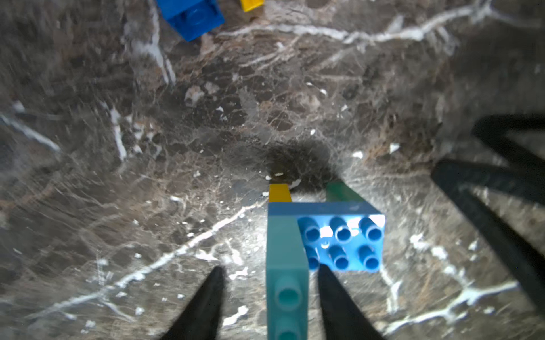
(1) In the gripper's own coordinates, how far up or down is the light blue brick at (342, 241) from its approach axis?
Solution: 0.8cm up
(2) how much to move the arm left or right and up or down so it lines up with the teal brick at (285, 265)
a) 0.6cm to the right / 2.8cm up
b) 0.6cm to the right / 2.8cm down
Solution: a
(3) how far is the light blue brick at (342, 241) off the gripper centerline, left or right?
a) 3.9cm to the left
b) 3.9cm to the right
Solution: b
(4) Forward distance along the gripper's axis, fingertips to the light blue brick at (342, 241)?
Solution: 1.1cm
